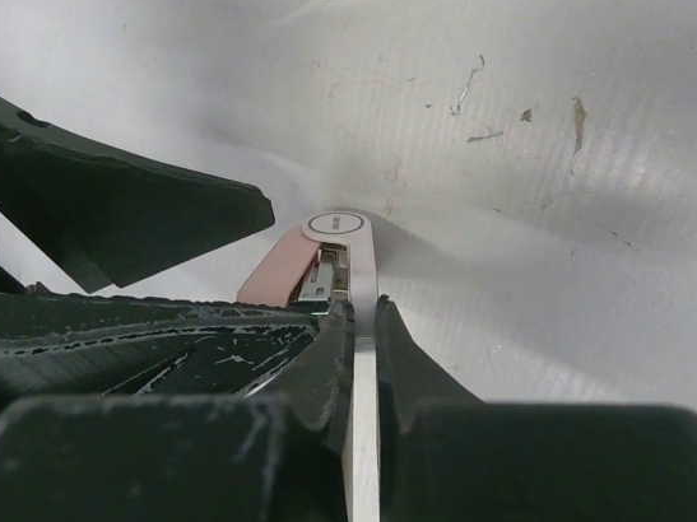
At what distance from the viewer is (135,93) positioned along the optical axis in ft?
0.88

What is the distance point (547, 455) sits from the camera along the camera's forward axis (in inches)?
1.25

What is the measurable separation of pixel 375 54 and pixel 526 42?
0.06 m

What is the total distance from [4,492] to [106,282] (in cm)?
17.1

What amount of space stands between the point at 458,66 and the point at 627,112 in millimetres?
56

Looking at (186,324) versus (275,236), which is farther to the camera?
(275,236)

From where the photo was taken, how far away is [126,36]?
0.26 meters

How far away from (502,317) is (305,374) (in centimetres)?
10.2

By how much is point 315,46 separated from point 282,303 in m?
0.11

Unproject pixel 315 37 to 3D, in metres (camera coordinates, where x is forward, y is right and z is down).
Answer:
(0.197, -0.013, -0.089)

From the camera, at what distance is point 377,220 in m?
0.20

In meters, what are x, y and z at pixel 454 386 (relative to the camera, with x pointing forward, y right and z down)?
(0.084, 0.018, 0.021)

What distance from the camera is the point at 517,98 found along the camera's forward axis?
156mm

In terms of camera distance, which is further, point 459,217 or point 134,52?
point 134,52

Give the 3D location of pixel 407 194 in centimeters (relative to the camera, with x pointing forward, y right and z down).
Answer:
(18.5, 2.2, -2.5)

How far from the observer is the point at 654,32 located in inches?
5.19

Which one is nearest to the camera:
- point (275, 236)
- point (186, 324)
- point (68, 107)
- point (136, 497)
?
point (136, 497)

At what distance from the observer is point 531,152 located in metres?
0.16

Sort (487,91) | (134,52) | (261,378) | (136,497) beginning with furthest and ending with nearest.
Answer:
(134,52) → (487,91) → (261,378) → (136,497)

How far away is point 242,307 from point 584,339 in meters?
0.11

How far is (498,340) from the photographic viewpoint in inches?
6.86

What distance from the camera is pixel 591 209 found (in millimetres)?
149

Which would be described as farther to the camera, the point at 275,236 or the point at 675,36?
the point at 275,236
